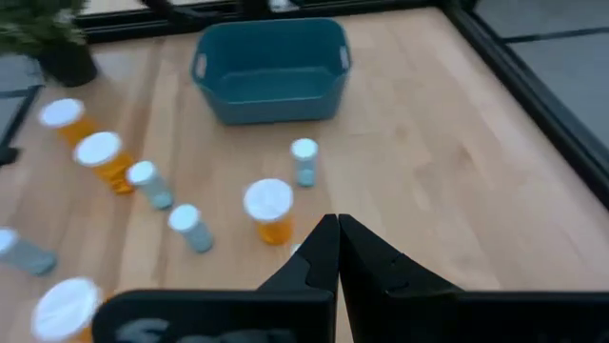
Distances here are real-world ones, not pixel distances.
What is the Euclidean distance between the spot at pixel (13, 84) and the spot at pixel (586, 69)?
253.4 centimeters.
Report the point-to-point distance between the spot at pixel (592, 265) and the spot at pixel (412, 232).
17.6 centimeters.
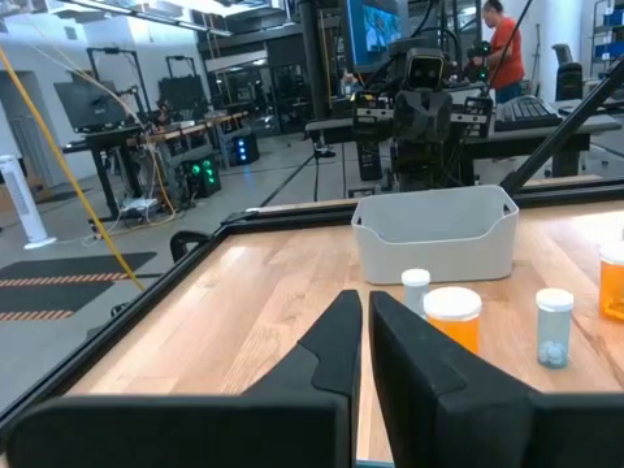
What is the Euclidean distance between the spot at pixel (378, 209) and the spot at pixel (55, 190)?
658.8 centimeters.
Report the point-to-point distance between the spot at pixel (220, 271) and the spot at pixel (4, 232).
563.3 centimeters.
